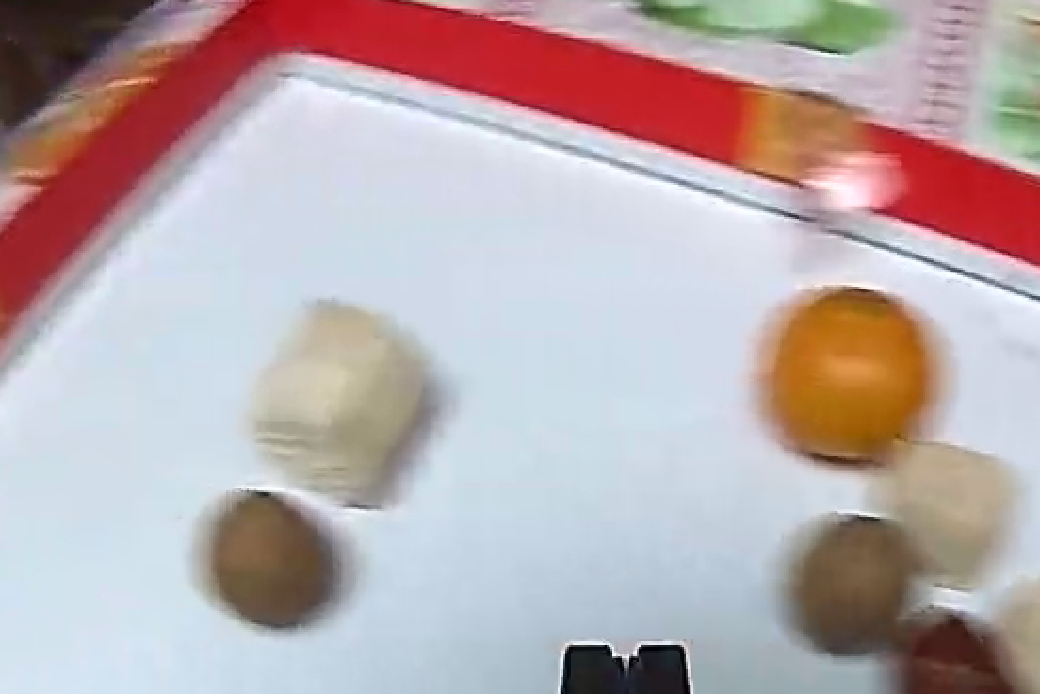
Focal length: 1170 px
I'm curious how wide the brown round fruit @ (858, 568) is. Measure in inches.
Approx. 0.8 inches
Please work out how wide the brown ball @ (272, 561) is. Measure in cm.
Approx. 2.3 centimetres
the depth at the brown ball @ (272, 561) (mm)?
Approx. 173 millimetres
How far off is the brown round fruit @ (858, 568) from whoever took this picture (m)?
Approx. 0.178 metres
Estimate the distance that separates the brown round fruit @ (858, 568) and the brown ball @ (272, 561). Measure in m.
Approx. 0.091 metres
